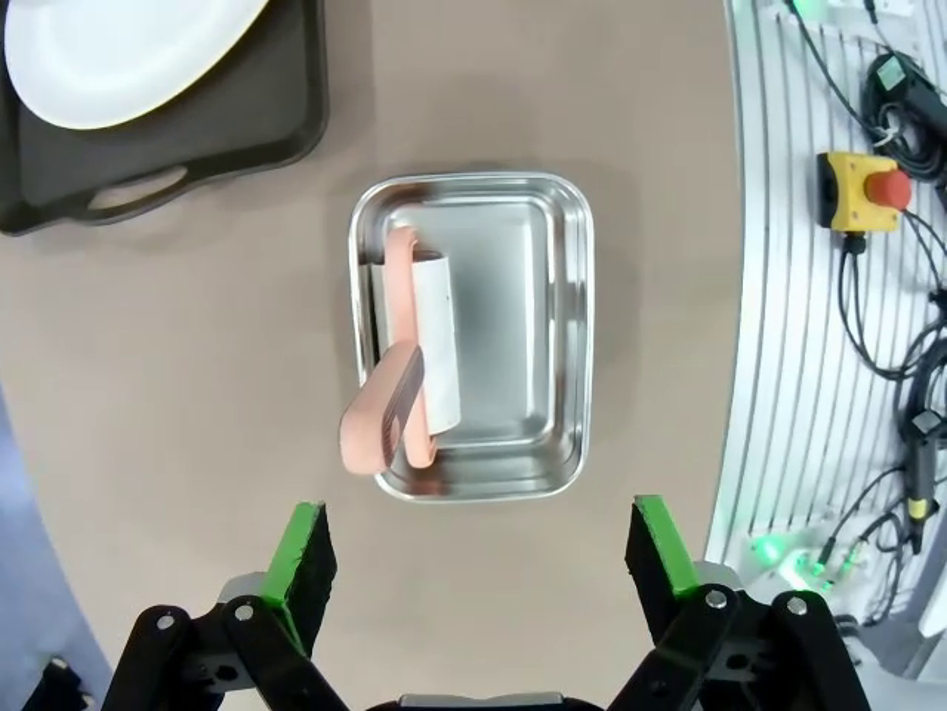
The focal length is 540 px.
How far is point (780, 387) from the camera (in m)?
0.520
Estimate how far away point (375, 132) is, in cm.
30.8
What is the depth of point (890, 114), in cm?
41.3
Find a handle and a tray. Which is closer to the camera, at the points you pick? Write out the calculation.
Handle: at (373, 422), depth ~ 18.0 cm
Tray: at (514, 233), depth ~ 32.5 cm
Depths: 18.0 < 32.5
Closer: handle
